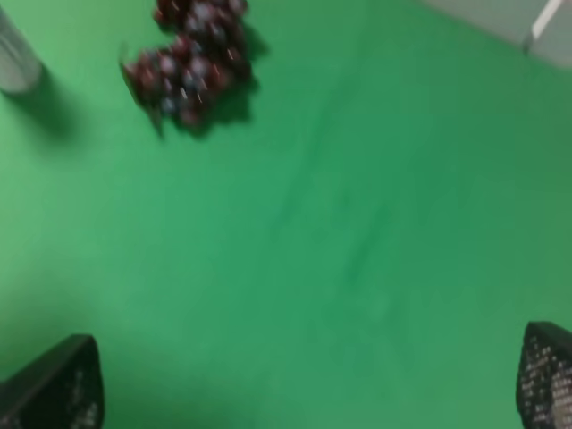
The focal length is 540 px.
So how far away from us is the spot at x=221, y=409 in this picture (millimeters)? about 440 millimeters
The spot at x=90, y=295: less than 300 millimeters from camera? no
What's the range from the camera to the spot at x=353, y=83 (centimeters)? about 56.1 centimeters
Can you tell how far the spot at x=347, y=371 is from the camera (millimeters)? about 452 millimeters
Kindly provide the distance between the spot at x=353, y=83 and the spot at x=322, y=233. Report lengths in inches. about 6.6 inches
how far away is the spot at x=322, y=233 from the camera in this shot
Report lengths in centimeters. about 49.8 centimeters
